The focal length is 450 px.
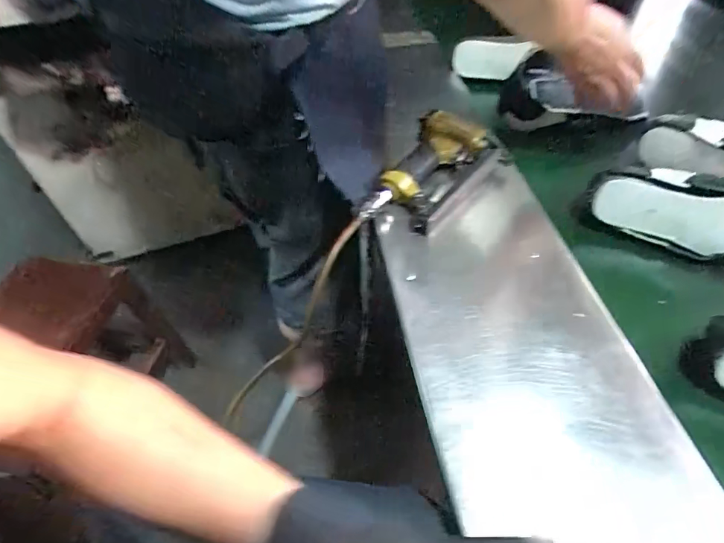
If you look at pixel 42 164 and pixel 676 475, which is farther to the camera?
pixel 42 164

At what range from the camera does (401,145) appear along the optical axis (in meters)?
0.733

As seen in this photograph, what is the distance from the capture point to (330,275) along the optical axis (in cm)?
72.7

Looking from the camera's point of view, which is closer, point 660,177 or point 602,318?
point 602,318

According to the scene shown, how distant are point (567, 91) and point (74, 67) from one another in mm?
937

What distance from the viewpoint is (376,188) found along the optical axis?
0.595m

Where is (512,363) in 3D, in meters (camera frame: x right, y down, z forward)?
(0.155, 0.094, 0.441)

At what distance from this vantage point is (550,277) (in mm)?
544

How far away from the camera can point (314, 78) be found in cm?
63.7

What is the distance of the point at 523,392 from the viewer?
0.414 metres

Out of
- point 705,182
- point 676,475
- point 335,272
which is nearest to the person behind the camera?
point 676,475

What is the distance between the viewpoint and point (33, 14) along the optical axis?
94.4 centimetres

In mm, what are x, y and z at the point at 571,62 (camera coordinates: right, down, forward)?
(287, -282, 611)

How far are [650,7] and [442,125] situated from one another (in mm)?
1663

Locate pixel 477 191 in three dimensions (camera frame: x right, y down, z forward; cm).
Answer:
(16.1, -10.7, 61.8)

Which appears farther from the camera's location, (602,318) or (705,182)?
(705,182)

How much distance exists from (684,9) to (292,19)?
74.82 inches

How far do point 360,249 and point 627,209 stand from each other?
1.176 feet

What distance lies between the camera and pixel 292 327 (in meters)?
0.927

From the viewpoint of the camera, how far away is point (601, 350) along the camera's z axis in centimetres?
44.0

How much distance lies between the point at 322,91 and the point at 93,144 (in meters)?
0.760

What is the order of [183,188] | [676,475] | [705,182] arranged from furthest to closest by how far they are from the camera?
[183,188]
[705,182]
[676,475]

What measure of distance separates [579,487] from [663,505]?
67 millimetres
